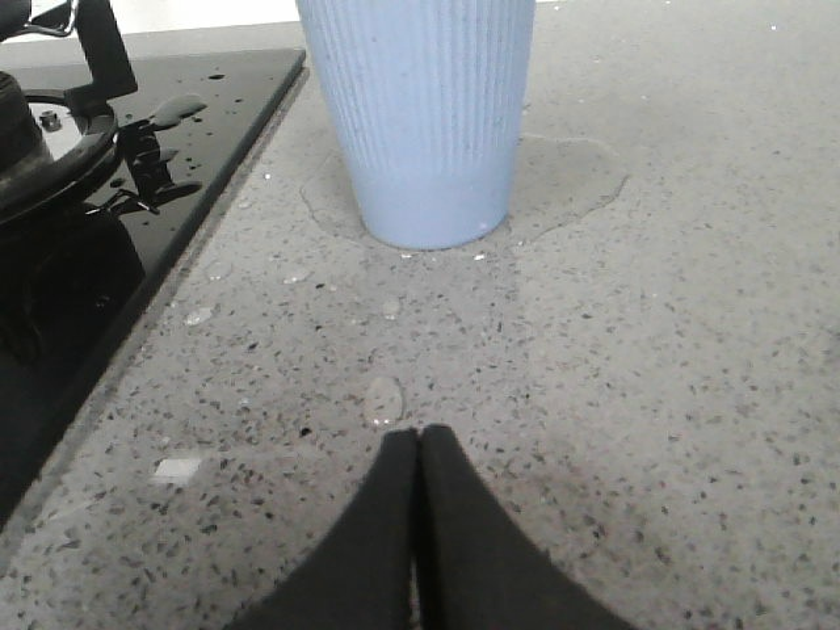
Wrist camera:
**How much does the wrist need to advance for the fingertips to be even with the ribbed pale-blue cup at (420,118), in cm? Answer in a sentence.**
The approach-axis offset between the TCP and the ribbed pale-blue cup at (420,118) is 9.9 centimeters.

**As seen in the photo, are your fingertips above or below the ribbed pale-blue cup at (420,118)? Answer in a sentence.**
The fingertips appear below the ribbed pale-blue cup at (420,118) in the photo.

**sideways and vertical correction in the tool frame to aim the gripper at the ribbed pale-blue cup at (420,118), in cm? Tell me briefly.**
Go 0.1 centimeters left and 5.5 centimeters up.

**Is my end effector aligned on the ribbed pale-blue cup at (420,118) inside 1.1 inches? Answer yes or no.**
no

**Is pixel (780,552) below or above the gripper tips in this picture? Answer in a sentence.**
In the picture, pixel (780,552) is below the gripper tips.

